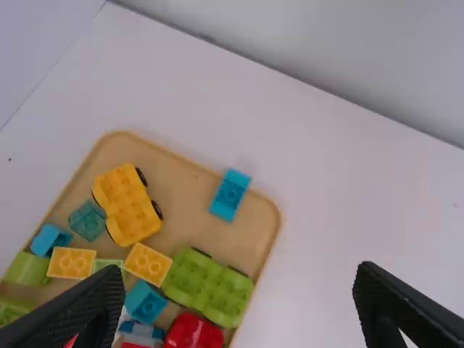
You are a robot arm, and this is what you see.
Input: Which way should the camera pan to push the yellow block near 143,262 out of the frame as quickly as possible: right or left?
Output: right
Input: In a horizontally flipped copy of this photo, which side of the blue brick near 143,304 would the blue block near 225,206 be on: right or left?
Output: left
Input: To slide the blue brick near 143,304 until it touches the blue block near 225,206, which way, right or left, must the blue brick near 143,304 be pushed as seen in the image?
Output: right
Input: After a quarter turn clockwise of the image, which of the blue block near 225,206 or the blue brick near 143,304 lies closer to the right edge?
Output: the blue block
